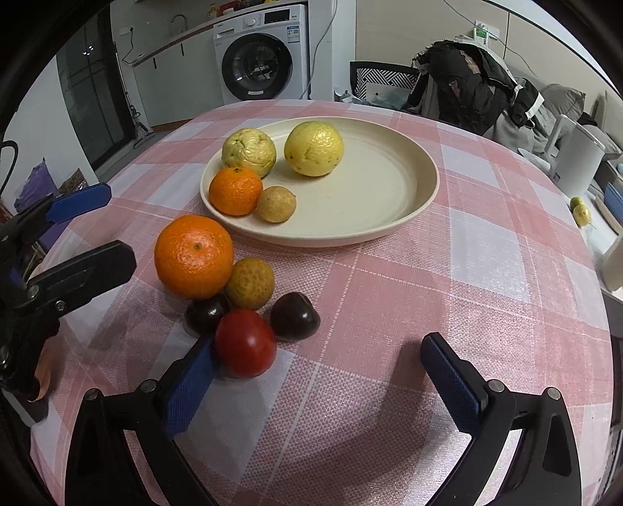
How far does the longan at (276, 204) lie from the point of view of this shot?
It's 16 centimeters away.

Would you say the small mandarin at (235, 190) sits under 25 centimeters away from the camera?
Yes.

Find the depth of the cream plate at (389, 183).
20 centimeters.

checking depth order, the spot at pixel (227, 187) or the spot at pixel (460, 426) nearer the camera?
The spot at pixel (460, 426) is nearer.

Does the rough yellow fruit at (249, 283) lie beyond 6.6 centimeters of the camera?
Yes.

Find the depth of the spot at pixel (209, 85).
128 centimeters.

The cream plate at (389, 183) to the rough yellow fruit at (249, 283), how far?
My estimate is 15 centimeters.

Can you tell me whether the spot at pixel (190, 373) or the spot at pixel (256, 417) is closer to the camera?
I'd say the spot at pixel (190, 373).

